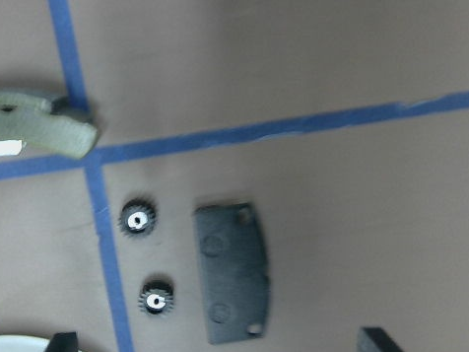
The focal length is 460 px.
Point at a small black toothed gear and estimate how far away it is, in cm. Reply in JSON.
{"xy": [138, 218], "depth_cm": 29.9}
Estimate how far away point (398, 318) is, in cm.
33.1
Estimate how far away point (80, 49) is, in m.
0.274
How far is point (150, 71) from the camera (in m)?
0.278
